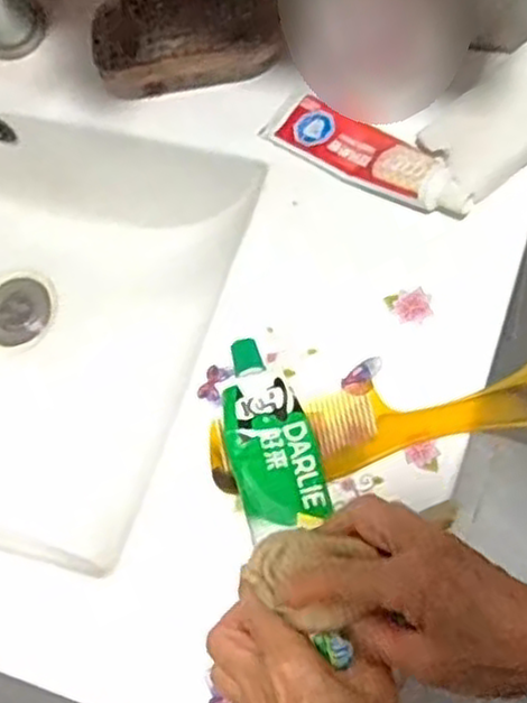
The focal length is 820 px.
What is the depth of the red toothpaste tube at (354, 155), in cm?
51.6
